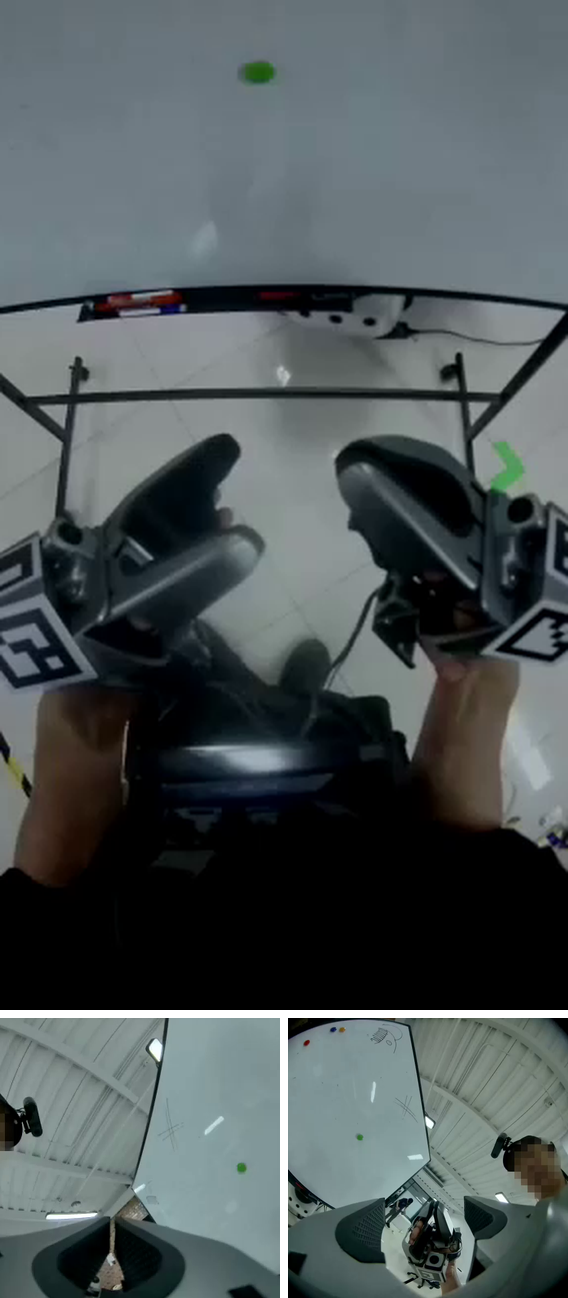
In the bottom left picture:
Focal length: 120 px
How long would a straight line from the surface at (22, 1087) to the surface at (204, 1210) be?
1948 mm
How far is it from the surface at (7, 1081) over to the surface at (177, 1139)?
1777 mm
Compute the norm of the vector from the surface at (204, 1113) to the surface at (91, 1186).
2874 mm
